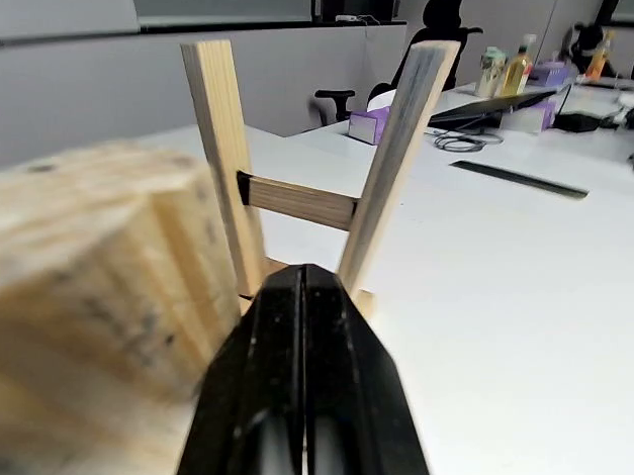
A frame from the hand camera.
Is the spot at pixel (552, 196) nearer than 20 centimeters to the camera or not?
No.
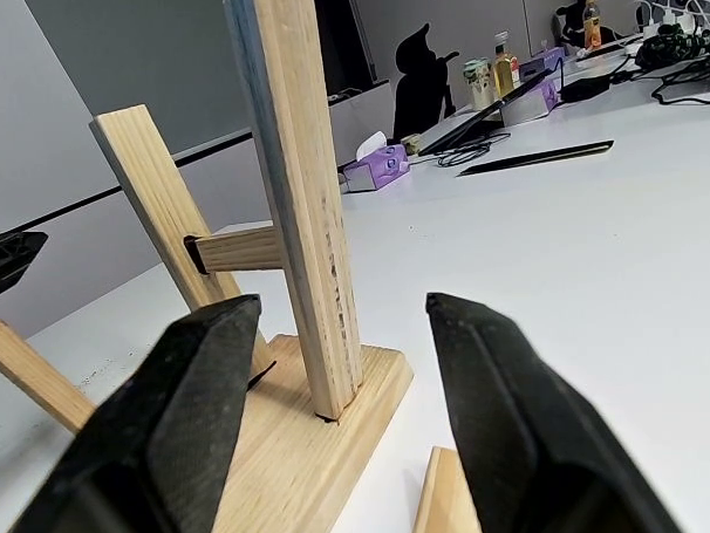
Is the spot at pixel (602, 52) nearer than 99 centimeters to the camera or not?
No.
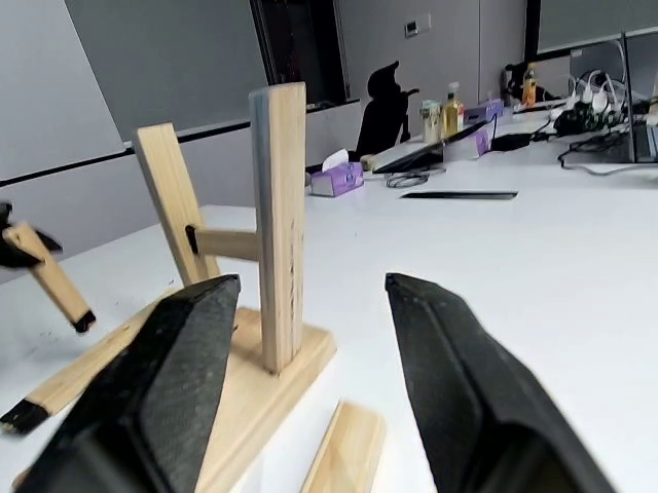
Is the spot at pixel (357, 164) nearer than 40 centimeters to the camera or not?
No.
